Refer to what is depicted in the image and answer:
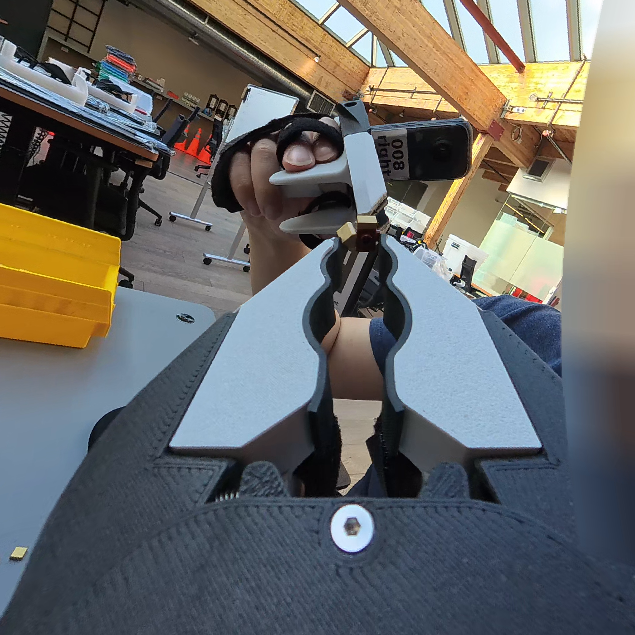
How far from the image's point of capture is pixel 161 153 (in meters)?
1.63

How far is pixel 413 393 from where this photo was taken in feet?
0.24

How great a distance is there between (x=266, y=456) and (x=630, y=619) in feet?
0.18

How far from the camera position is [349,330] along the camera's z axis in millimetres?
489

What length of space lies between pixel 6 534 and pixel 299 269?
386 millimetres

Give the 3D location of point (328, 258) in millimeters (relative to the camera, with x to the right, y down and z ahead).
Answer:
(5, -20, 118)

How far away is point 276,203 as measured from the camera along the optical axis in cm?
23.8

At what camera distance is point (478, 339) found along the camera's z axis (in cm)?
8.3

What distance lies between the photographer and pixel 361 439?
1924 millimetres

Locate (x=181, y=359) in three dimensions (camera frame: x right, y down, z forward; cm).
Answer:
(-2.9, 0.8, 8.9)

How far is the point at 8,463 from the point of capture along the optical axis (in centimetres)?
40.2

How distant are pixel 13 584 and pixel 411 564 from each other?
39.7 centimetres

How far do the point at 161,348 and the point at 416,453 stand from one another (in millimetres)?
637

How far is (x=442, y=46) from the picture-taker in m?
4.30

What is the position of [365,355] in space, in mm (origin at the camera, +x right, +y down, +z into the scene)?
(66, 44, 468)

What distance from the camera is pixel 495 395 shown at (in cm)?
7.1

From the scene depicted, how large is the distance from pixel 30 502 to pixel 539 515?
448 mm
